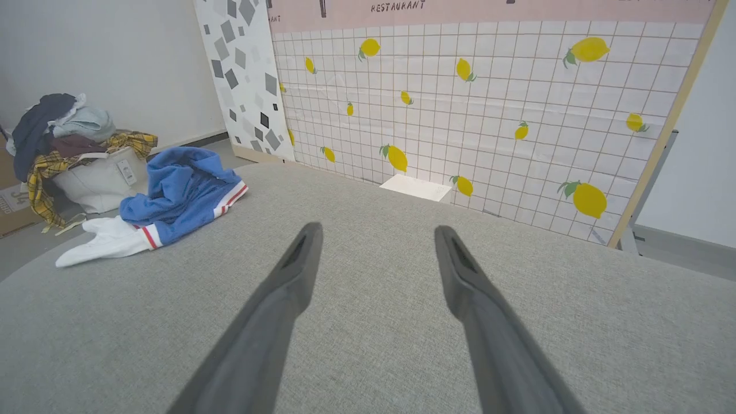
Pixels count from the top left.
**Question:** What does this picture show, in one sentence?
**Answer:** It shows a grey surface seen past my two gripper fingers, with a blue and white garment on the left, a heap of clothes beyond it and decorated panels at the back.

**Question:** Which is nearer in depth, the board at (488,104) or point (87,47)?
**Answer:** The board at (488,104)

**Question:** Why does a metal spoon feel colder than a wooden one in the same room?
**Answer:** Metal conducts heat away from your hand faster than wood does.

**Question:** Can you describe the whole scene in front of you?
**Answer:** My two gripper fingers reach out over a wide grey surface, with a crumpled blue and white garment with red stripes lying on the left. Behind it is a pile of clothes, including a yellow and black plaid piece, spilling over a pale container. At the back stands a panel with a grid and lemon pattern, next to another with scattered grey squares.

